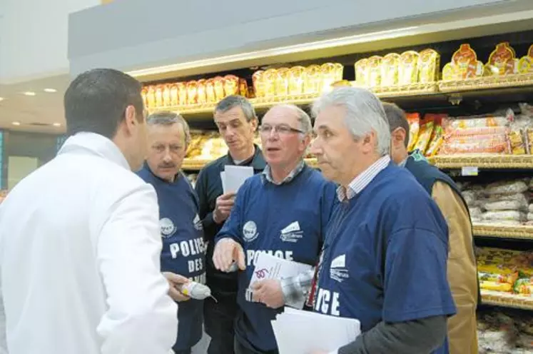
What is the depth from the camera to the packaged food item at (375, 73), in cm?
332.4
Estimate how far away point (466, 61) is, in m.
3.018
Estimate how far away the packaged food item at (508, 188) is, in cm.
308.0
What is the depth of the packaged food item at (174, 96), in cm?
434.4
